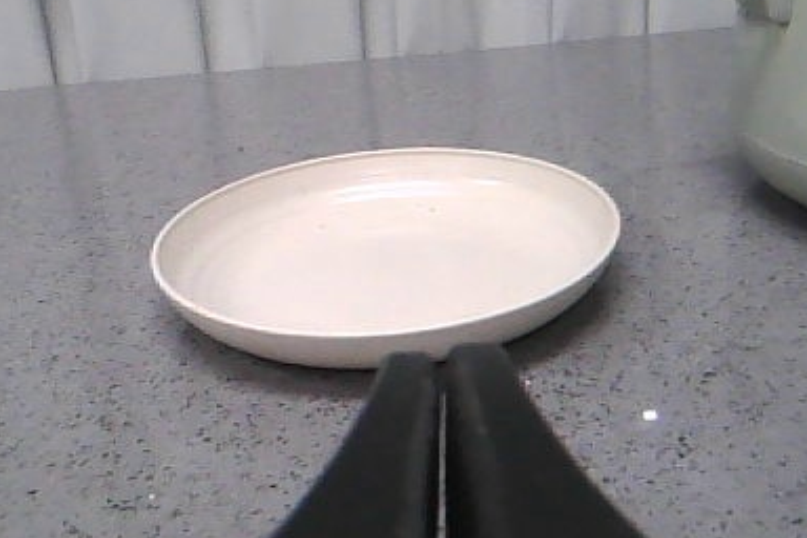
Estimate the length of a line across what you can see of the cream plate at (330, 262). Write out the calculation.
Real size ≈ 18.5 cm
Endpoints: (158, 282), (619, 231)
Apparent size = √((619 − 158)² + (282 − 231)²) = 464 px
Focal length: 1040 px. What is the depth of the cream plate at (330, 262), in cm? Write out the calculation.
Depth = focal length × real size ÷ apparent size = 1040 × 18.5 ÷ 464 = 41.5 cm
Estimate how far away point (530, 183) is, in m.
0.49
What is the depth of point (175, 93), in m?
0.79
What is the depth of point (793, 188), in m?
0.46
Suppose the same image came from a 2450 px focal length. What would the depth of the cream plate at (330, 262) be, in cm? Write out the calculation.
Depth = focal length × real size ÷ apparent size = 2450 × 18.5 ÷ 464 = 97.7 cm
